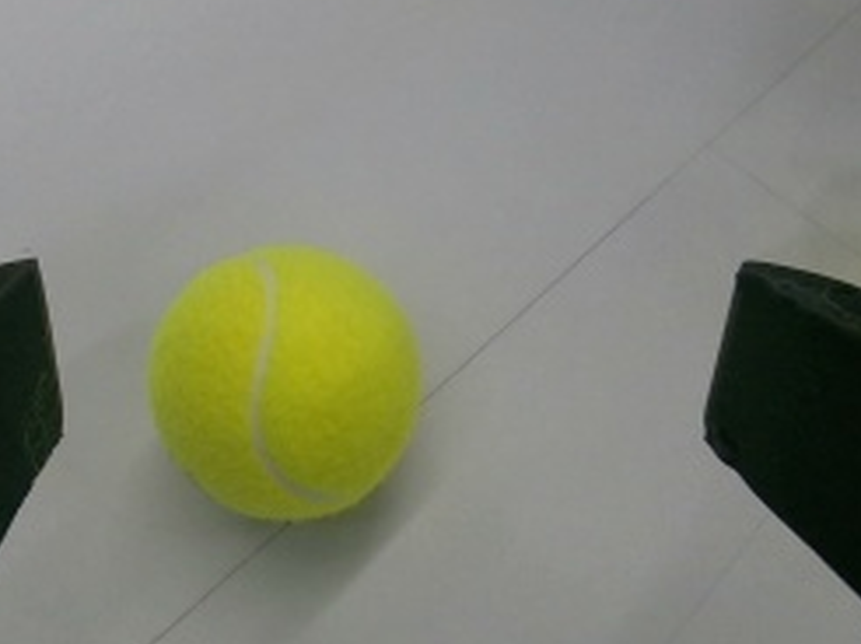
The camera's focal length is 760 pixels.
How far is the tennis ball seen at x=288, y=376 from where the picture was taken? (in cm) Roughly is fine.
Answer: 16 cm or so.
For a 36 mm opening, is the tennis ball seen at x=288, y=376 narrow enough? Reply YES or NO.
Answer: NO
